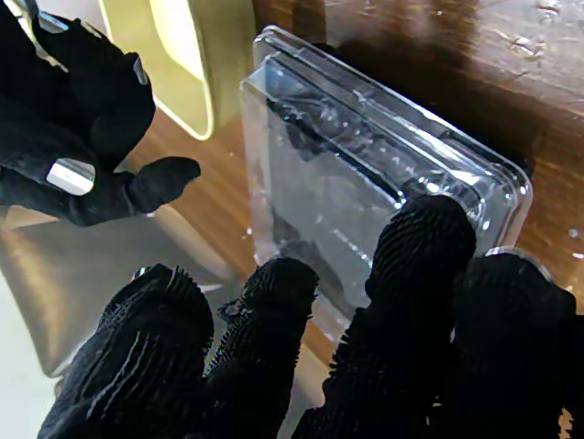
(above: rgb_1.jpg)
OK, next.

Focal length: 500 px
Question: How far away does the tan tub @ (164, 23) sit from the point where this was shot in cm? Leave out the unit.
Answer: 39.9

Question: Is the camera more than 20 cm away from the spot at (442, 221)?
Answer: Nope.

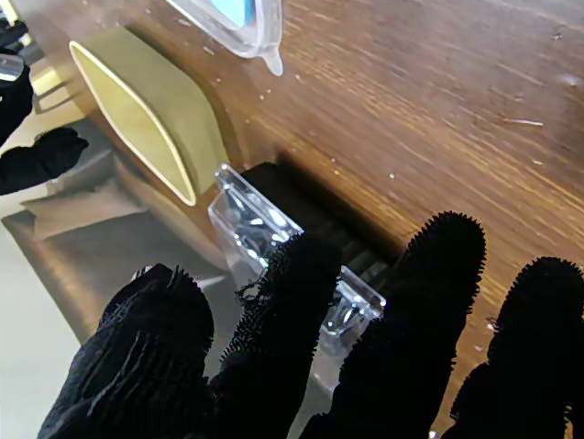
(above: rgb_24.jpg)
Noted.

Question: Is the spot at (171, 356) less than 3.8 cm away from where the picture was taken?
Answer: Nope.

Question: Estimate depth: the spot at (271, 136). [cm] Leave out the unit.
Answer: 32.9

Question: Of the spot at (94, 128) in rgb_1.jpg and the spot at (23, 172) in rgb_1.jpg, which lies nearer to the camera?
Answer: spot at (23, 172) in rgb_1.jpg

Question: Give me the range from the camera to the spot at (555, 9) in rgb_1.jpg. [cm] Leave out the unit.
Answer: 15.4

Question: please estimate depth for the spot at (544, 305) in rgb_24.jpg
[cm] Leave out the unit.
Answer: 11.4

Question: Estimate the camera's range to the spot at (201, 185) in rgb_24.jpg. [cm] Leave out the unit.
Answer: 42.2

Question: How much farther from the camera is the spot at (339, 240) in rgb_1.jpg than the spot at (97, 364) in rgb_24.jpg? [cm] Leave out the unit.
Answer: 13.9

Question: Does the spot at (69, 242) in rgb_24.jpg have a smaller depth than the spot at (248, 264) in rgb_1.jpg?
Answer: Nope.

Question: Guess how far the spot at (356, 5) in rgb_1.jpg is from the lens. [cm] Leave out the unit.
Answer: 22.7

